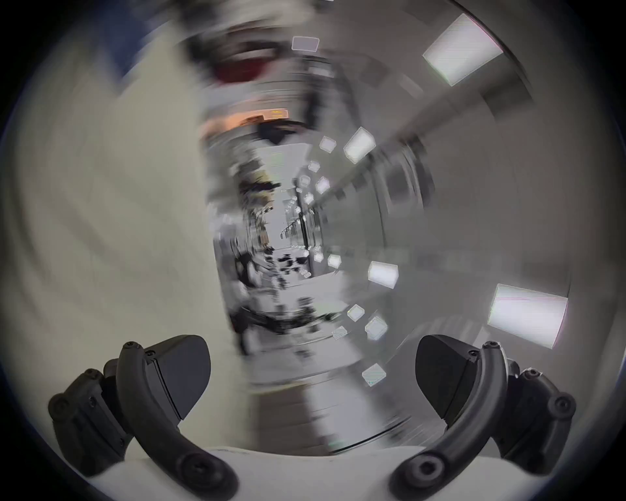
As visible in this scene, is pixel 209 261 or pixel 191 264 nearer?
pixel 191 264

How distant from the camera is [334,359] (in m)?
2.67

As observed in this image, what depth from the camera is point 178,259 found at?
45.7 centimetres

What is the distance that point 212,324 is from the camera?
2.333ft

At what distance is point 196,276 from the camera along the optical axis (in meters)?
0.60

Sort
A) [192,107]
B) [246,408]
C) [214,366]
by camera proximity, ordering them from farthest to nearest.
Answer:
1. [246,408]
2. [214,366]
3. [192,107]

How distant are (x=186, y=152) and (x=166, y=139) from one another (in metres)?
0.17

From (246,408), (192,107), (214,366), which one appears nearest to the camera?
(192,107)

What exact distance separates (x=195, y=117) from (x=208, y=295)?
761 millimetres

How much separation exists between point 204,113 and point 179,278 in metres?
0.74

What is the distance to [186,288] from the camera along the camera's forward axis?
494 millimetres

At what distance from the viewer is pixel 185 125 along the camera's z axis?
1.448 ft

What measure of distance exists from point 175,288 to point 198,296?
20.3 centimetres

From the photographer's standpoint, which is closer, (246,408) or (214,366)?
(214,366)

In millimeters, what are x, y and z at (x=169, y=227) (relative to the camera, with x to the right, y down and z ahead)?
(-390, -64, 404)

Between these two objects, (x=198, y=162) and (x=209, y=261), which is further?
(x=209, y=261)

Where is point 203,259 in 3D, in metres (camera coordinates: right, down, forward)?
(-0.467, 0.036, 0.706)

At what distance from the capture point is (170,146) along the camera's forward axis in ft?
1.20

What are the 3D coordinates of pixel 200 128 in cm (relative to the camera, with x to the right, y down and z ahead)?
(-48.8, -53.0, 59.2)

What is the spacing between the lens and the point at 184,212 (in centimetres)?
51.0

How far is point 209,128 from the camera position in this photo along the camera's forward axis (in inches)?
28.78

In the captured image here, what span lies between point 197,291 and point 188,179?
1.345 feet

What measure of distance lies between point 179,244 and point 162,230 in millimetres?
108
